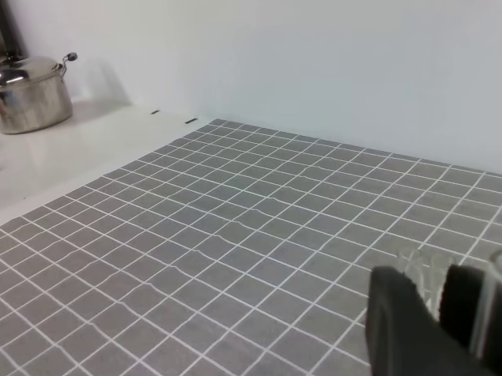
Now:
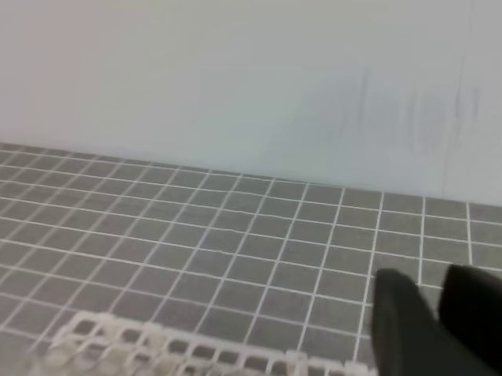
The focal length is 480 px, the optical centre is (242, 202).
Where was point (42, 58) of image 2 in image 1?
[362, 57]
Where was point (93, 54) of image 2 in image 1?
[419, 53]
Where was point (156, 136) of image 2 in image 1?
[464, 137]
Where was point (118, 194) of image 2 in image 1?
[420, 188]
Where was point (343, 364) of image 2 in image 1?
out of view
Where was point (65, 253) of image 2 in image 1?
[380, 232]
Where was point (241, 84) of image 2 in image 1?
out of view
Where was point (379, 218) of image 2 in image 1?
out of view
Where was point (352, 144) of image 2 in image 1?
out of view
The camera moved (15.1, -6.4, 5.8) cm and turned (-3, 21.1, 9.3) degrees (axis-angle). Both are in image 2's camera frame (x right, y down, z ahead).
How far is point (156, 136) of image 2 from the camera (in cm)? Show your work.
Same point in image 1: (464, 137)
Lens distortion: small
Without the rotation = (464, 137) rotated by (3, -21.1, -9.3) degrees = (261, 99)
Shift in x = 261 - 156 = 105 px
Pixels from centre = 261 - 242 = 19 px
Depth = (focal length · move right - pixels from centre · move ahead) / shift = (480 · 15.1 - 19 · 5.8) / 105 = (7248 - 110.2) / 105 = 7137.8 / 105 = 68.0 cm
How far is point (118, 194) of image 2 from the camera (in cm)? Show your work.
Same point in image 1: (420, 188)
Lens distortion: small
Without the rotation = (420, 188) rotated by (3, -21.1, -9.3) degrees = (230, 151)
Shift in x = 230 - 118 = 112 px
Pixels from centre = 230 - 242 = -12 px
Depth = (focal length · move right - pixels from centre · move ahead) / shift = (480 · 15.1 - (-12) · 5.8) / 112 = (7248 - (-69.6)) / 112 = 7317.6 / 112 = 65.3 cm
